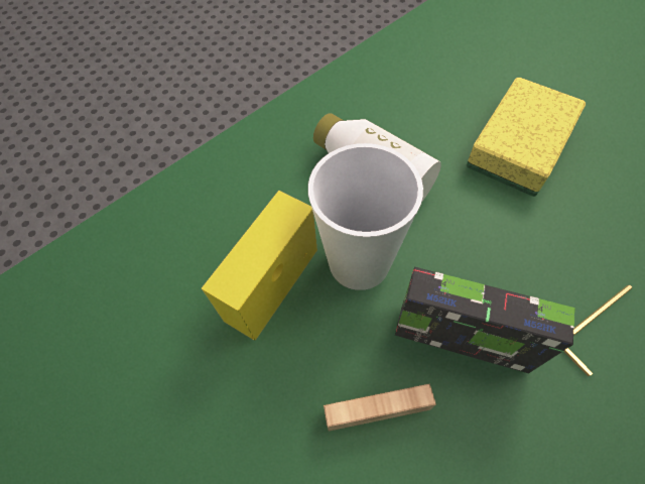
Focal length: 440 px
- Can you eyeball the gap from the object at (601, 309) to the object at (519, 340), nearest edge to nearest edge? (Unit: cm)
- About 1.6 centimeters
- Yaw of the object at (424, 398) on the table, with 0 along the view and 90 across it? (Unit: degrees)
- About 83°
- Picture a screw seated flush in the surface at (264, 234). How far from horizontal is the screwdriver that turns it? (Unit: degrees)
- About 90°
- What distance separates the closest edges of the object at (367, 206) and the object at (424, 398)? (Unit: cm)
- About 8.0 centimeters
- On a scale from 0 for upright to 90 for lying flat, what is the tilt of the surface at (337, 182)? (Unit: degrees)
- About 6°
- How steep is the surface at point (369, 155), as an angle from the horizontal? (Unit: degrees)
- About 84°
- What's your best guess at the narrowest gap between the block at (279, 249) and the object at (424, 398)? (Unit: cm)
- About 7.2 centimeters
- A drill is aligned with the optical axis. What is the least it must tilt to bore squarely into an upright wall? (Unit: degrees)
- About 60°
